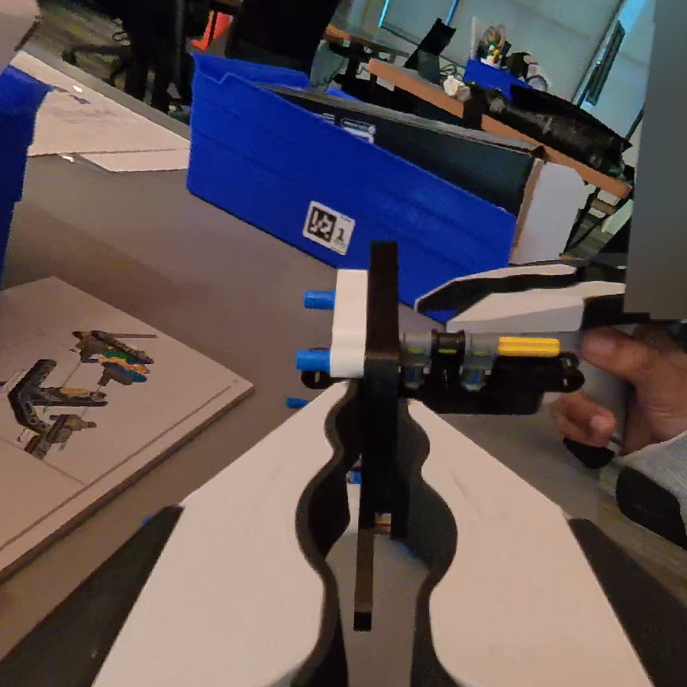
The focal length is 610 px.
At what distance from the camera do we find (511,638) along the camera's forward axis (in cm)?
6.8

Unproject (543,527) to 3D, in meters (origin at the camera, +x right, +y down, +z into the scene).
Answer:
(0.030, 0.028, 0.087)

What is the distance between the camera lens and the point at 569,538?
0.276 ft

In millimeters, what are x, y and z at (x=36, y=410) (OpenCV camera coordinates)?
(-124, 29, 260)

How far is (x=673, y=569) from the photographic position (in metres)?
0.328

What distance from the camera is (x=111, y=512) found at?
0.229m

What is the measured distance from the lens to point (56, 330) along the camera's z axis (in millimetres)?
317

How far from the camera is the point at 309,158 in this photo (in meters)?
0.515

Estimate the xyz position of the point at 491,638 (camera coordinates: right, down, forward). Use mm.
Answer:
(18, 36, 68)

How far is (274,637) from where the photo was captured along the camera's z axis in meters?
0.070

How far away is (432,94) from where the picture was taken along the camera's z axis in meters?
1.722

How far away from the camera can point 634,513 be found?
36.3 cm
